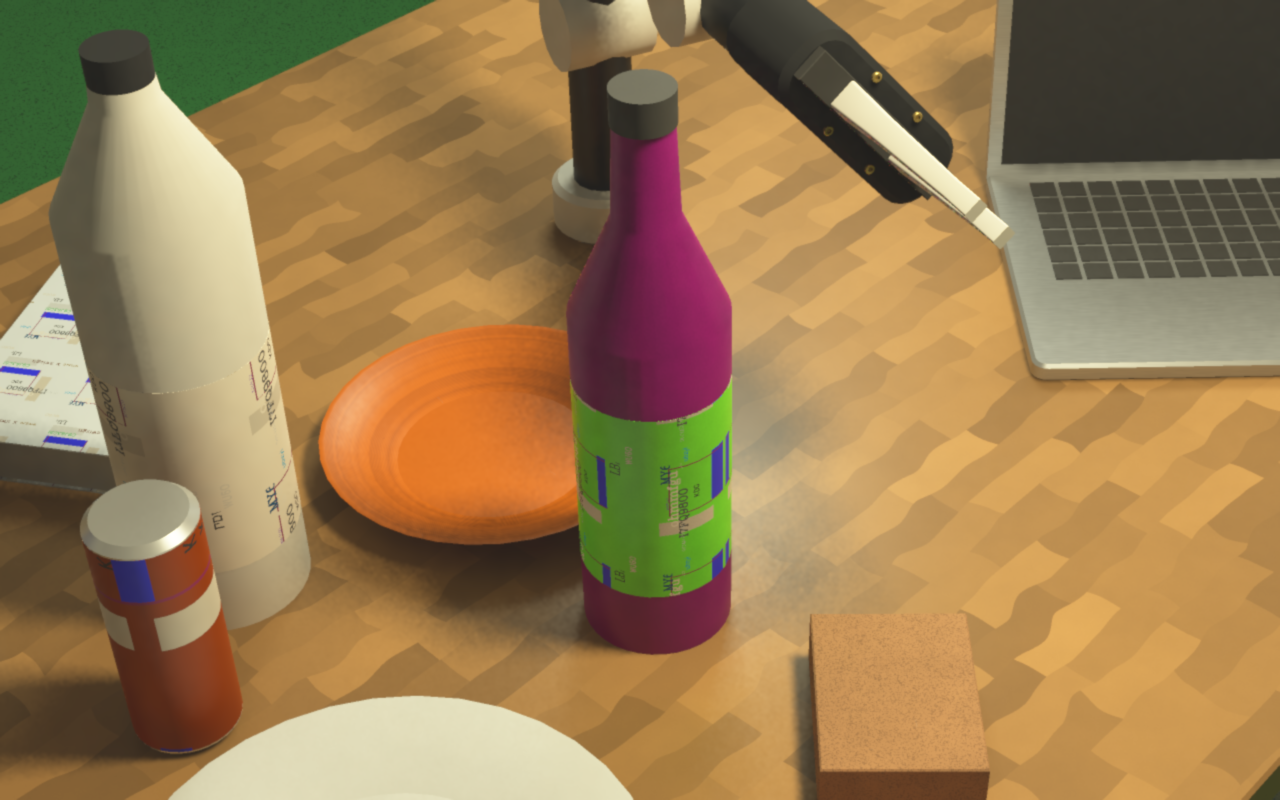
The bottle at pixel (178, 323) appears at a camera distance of 88.5 cm.
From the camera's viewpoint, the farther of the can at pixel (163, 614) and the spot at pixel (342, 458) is the spot at pixel (342, 458).
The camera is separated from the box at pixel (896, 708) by 90.7 cm.
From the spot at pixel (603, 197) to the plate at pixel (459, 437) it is 21.9 cm.
